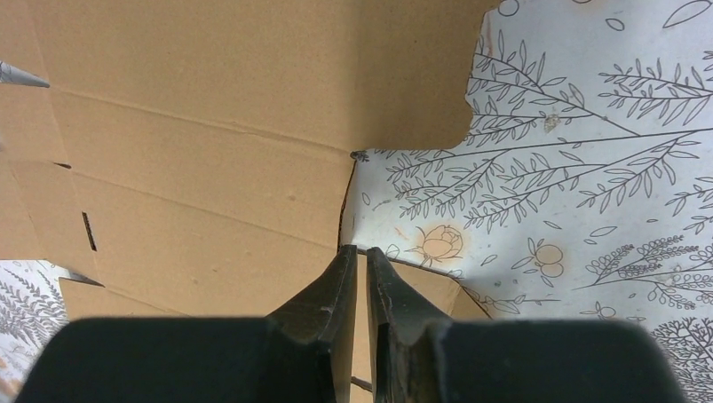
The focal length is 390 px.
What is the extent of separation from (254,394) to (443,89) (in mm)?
129

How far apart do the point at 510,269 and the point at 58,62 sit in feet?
0.806

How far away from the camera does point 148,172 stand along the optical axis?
8.34 inches

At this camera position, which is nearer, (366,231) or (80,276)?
(366,231)

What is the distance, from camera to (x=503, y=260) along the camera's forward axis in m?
0.166

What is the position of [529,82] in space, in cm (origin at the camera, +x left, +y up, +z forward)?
(-6.1, 4.2, 13.3)

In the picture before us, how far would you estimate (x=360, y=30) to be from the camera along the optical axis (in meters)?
0.145

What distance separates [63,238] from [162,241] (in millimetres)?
92

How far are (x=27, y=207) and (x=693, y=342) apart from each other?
1.257 feet

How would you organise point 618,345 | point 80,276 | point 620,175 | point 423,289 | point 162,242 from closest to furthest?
point 618,345 → point 620,175 → point 423,289 → point 162,242 → point 80,276

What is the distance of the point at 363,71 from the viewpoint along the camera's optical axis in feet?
0.495

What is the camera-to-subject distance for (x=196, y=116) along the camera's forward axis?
185mm

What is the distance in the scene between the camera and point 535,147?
14.2 centimetres

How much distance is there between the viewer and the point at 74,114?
0.211 metres

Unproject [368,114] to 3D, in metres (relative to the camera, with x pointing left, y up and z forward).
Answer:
(-0.005, 0.036, 0.157)

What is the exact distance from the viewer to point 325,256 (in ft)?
0.639

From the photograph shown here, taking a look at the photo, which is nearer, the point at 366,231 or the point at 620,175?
the point at 620,175

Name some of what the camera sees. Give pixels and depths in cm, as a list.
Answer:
- sheet (205,122): 18.5 cm
